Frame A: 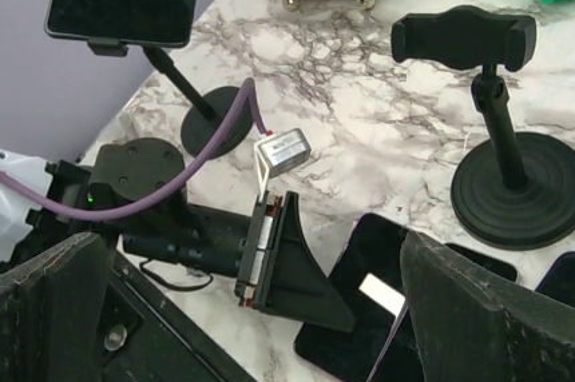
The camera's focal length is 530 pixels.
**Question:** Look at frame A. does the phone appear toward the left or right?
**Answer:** left

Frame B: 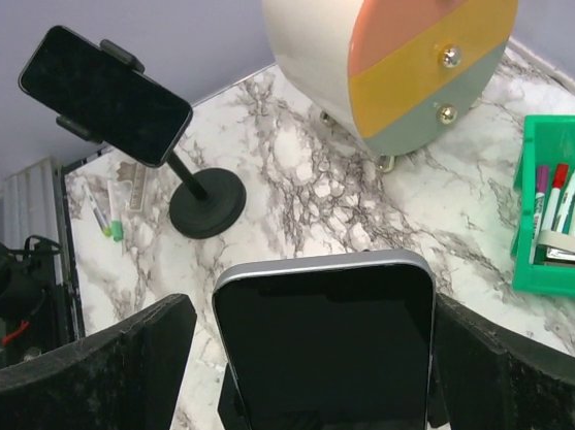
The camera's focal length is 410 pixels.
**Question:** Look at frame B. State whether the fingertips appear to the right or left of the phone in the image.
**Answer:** right

